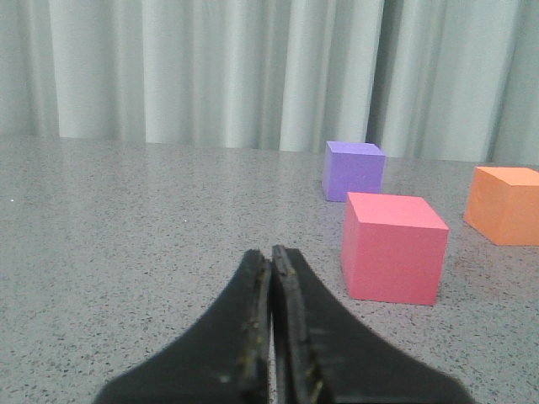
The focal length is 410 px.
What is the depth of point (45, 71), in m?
0.702
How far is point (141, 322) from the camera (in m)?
0.261
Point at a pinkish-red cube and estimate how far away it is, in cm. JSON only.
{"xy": [392, 247], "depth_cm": 28.5}
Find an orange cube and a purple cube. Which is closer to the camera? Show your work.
Orange cube: at (504, 204), depth ≈ 39.2 cm
Purple cube: at (352, 170), depth ≈ 47.6 cm
Compare the depths: 39.2 < 47.6
Closer: orange cube
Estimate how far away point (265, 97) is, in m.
0.737
